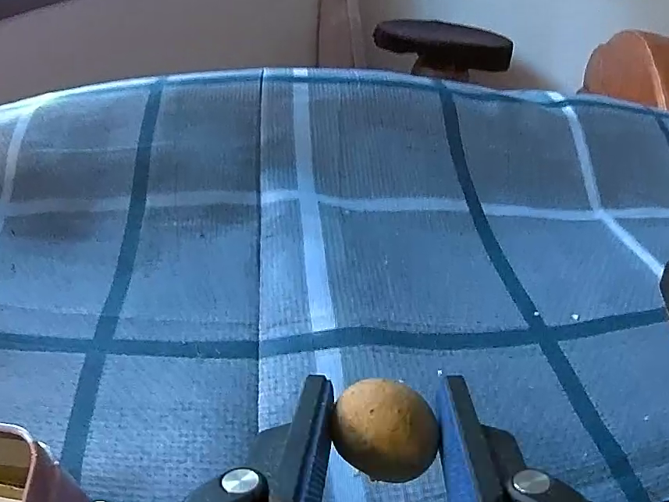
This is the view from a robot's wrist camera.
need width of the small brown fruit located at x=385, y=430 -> 2.5 centimetres
